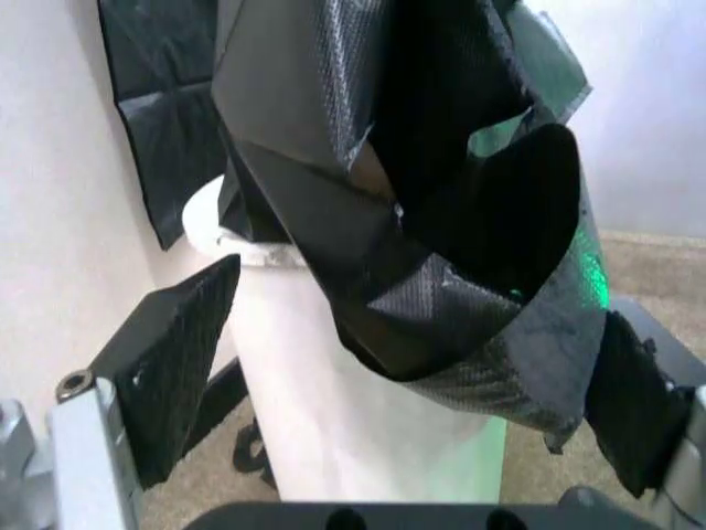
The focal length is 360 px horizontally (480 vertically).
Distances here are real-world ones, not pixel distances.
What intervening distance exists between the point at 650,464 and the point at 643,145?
76.2cm

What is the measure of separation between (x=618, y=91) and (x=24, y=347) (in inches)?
35.22

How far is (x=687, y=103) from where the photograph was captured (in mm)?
595

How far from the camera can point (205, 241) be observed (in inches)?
7.63

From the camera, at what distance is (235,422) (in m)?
0.50

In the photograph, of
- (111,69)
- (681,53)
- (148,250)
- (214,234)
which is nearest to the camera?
(214,234)

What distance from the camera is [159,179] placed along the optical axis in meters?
0.36

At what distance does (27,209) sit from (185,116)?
0.15 metres

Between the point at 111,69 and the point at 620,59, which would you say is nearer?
the point at 111,69

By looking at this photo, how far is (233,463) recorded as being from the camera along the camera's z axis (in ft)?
1.48

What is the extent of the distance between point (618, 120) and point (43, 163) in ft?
2.81

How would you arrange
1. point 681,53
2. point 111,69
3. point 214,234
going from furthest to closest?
point 681,53 > point 111,69 > point 214,234

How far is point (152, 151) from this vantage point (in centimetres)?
35.4

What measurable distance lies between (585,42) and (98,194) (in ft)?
2.58

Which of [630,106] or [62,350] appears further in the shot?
[630,106]

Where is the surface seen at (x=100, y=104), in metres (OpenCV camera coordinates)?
(-0.253, -0.125, 0.352)

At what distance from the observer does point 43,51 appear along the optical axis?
0.32m

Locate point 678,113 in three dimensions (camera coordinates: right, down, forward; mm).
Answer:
(555, -201, 605)

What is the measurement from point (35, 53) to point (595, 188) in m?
0.86

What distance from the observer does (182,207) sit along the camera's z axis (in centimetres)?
38.7

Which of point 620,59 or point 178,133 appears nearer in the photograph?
point 178,133

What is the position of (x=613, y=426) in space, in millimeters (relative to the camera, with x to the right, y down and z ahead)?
(65, 29, 88)

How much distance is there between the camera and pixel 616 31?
617 mm
